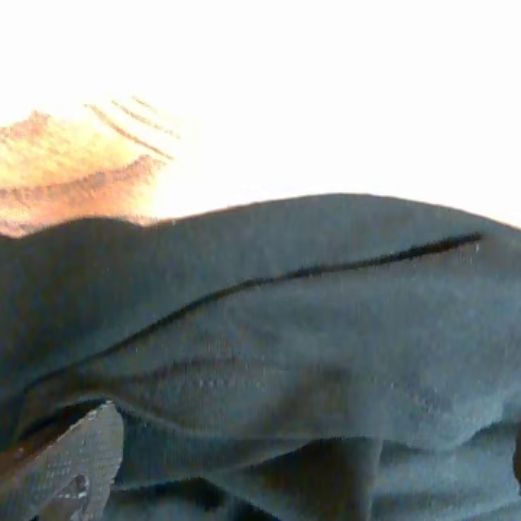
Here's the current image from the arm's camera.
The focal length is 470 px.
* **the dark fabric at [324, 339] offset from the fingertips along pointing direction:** 1.6 inches.
